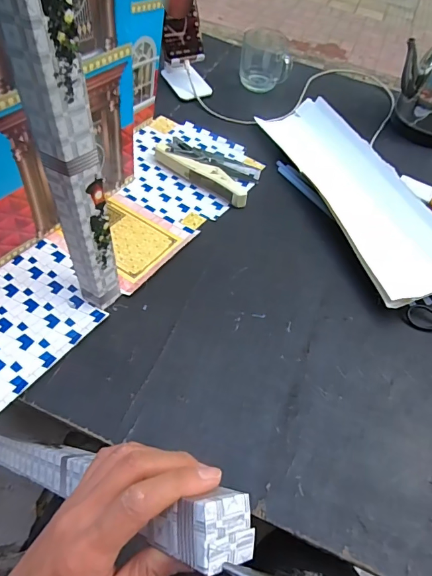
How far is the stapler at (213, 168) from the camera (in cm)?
60.4
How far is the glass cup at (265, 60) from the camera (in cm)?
74.5
